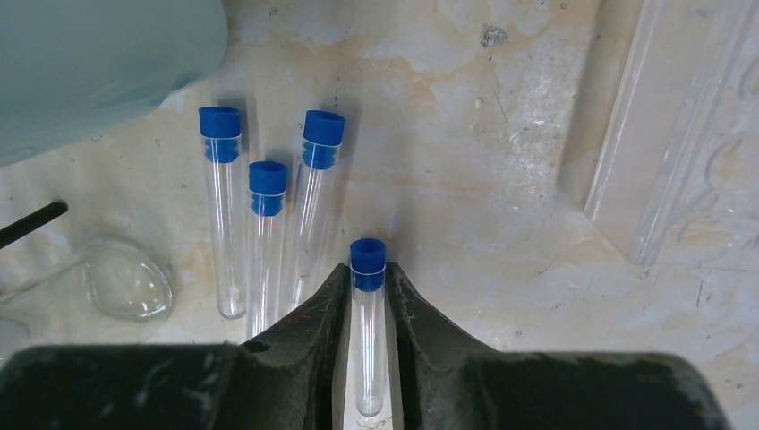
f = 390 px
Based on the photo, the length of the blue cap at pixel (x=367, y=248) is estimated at 1.9 cm.
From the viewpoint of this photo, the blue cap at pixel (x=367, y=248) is 14.1 cm away.
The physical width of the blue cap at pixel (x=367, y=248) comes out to 1.2 cm.
